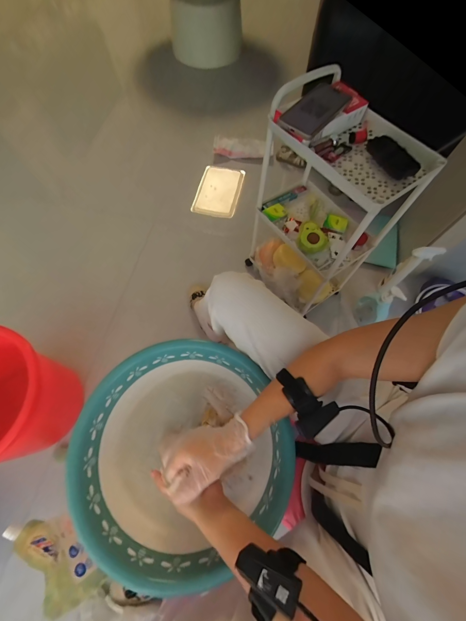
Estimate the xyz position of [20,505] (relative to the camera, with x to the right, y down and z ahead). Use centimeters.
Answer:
(-63.8, 58.6, 79.0)

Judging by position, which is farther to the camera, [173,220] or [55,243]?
[55,243]

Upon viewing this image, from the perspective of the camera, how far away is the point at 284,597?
27.5 cm

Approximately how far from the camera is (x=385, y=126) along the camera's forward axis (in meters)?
0.570

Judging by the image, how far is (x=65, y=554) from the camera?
54.9 centimetres

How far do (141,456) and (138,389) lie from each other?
0.419 ft

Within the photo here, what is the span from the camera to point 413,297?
103.6 cm

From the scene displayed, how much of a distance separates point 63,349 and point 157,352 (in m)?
1.559

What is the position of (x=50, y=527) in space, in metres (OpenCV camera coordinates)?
(-0.402, 0.478, 0.580)

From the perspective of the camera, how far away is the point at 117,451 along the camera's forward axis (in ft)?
1.648

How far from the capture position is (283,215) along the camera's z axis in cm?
76.6

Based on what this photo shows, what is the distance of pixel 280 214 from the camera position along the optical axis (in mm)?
762

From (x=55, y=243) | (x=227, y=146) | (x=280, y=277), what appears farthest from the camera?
(x=55, y=243)

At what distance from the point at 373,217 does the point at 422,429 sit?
1.319ft

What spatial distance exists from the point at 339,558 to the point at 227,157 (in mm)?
1363

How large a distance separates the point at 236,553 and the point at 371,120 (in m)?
0.823

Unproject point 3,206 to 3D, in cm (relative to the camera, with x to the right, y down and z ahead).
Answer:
(-134.1, -60.6, 153.6)

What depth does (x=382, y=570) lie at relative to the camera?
25.1cm

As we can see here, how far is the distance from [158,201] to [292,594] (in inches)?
76.69

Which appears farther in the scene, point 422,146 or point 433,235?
point 433,235

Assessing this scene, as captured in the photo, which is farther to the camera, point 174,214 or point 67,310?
point 67,310

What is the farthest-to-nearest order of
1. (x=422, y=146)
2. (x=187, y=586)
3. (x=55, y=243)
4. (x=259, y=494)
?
(x=55, y=243) > (x=422, y=146) > (x=259, y=494) > (x=187, y=586)

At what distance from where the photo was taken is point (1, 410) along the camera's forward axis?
71.9 centimetres
